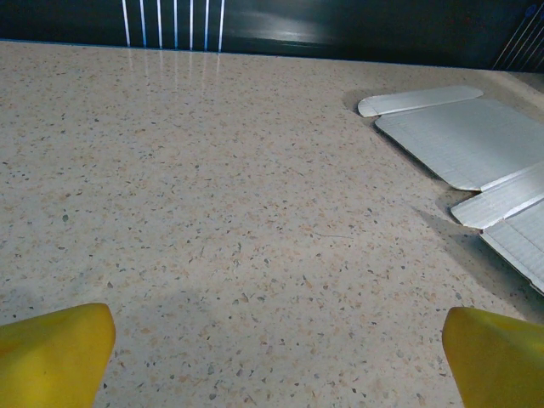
Quick check: fingertips to the narrow grey strip at (222,31), along the approach axis, how far? Tell me briefly.
Roughly 40.5 cm ahead of the tips.

Where is the narrow grey strip at (222,31) left-right relative to the gripper fingers, and how far? Tell me briefly.
Roughly 7.2 cm left.

How much up-down offset separates the narrow grey strip at (222,31) from the TCP's approach line in the tool frame? Tell me briefly.
Shift 7.7 cm up to line up.

